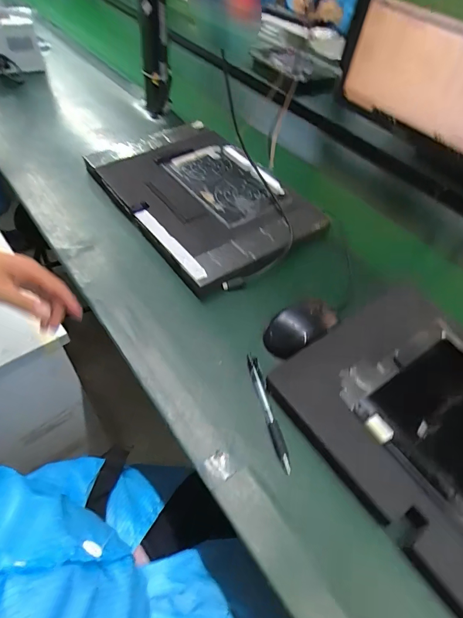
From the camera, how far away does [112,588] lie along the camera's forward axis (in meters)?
0.331

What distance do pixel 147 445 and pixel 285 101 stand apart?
94.1cm

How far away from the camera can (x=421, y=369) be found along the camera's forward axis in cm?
43.8

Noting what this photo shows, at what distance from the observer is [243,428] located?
40.5cm

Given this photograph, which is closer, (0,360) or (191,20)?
(0,360)

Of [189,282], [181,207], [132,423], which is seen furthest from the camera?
[132,423]

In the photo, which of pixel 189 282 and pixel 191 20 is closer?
pixel 189 282

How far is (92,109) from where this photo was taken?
2.858 ft

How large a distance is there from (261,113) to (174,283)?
2.086 feet

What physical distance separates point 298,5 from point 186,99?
1.468 feet

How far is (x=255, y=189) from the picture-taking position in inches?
23.97

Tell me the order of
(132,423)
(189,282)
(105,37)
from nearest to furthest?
(189,282), (132,423), (105,37)

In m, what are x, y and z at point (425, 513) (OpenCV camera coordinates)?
(0.184, 0.193, 0.345)

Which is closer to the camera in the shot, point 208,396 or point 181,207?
point 208,396

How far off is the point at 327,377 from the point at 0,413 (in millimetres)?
555

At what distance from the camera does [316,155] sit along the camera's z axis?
87.8cm

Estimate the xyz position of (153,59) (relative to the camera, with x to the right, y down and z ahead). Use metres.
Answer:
(-0.149, -0.480, 0.702)

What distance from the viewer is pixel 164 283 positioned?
1.673 ft

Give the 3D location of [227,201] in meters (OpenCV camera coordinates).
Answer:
(-0.007, -0.173, 0.590)

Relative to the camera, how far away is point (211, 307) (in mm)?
498

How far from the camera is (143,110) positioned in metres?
0.788

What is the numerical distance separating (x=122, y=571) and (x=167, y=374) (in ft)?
0.641
